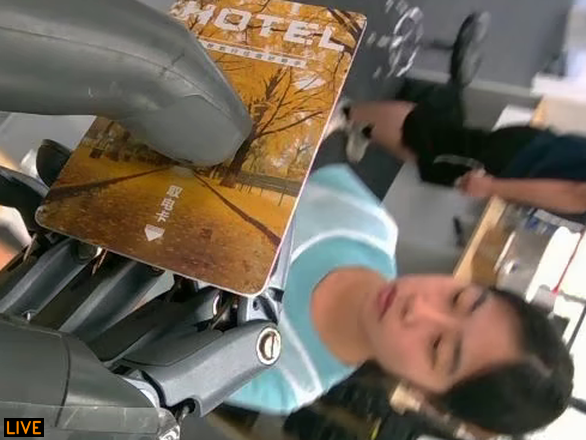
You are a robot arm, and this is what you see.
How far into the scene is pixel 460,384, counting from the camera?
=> 61.3 cm
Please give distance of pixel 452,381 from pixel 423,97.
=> 248.9 cm
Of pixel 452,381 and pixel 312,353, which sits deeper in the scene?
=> pixel 312,353
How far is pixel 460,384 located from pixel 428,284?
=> 12.0 cm
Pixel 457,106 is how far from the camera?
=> 274.8 cm
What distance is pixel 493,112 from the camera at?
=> 271.2 cm
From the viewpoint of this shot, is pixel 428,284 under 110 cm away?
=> yes
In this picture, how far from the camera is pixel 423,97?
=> 289.9 cm
